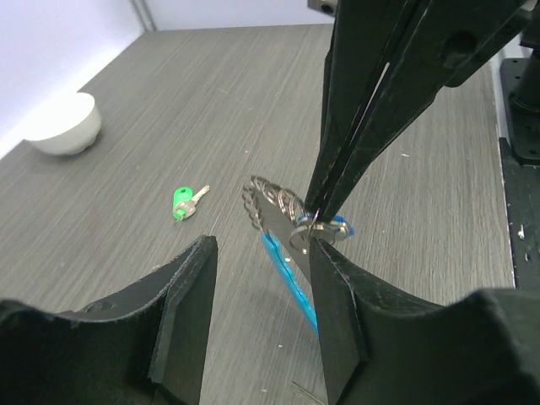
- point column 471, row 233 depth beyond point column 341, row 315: 21.2 centimetres
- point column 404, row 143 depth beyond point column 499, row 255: 10.6 centimetres
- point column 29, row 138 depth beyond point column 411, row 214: 12.7 centimetres
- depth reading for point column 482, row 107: 40.4 centimetres
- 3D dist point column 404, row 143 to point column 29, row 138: 49.3 centimetres
